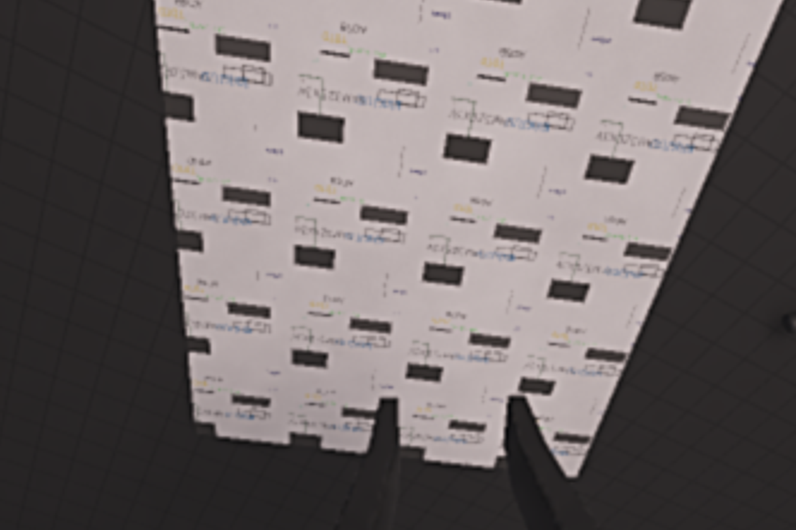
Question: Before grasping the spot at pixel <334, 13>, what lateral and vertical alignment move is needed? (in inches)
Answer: Left 1.4 in, up 3.6 in.

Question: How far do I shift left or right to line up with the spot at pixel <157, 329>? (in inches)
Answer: Left 5.2 in.

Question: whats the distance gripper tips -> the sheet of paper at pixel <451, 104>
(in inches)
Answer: 4.6 in.

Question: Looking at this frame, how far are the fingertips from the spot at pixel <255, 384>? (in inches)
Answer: 6.2 in.

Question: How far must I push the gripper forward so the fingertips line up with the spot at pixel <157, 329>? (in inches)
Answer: 4.1 in.

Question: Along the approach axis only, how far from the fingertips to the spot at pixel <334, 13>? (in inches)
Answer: 4.0 in.

